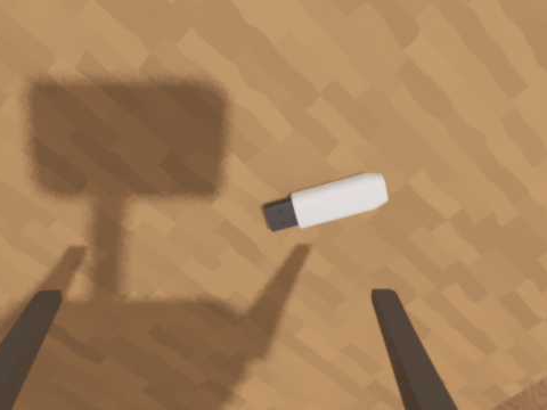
Q: Judging from the image, how far is the USB stick near (327, 202) from the spot at pixel (326, 83)? No need to be exact. Use a full sentence.
A: The distance of the USB stick near (327, 202) from the spot at pixel (326, 83) is about 0.05 metres.
Q: Need depth of the spot at pixel (83, 107) from the camera. No need to be exact. Use a full sentence.
A: From the look of it, the spot at pixel (83, 107) is 0.19 metres from the camera.
Q: Measure how far the spot at pixel (448, 167) and the spot at pixel (8, 290) are from each other. No need to be exact. Use a full sentence.
A: The spot at pixel (8, 290) lies at a distance from the spot at pixel (448, 167) of about 0.21 metres.
Q: Give the depth of the spot at pixel (63, 97) relative to the camera. No need to be exact. Use a full sentence.
A: Along the camera's viewing axis, the spot at pixel (63, 97) is 0.19 metres out.
Q: What's the distance from my viewpoint to the USB stick near (327, 202)? No need to be exact. Use a full sentence.
A: The USB stick near (327, 202) has a depth from the camera of 0.21 metres.
Q: Please report the distance between the lens and the spot at pixel (541, 91). No need to be exact. Use a full sentence.
A: The distance between the lens and the spot at pixel (541, 91) is 0.20 metres.
Q: Given the spot at pixel (8, 290) and the spot at pixel (326, 83), return the one closer to the camera. Use a full sentence.
A: Of the spot at pixel (8, 290) and the spot at pixel (326, 83), nearest the camera position is the spot at pixel (326, 83).
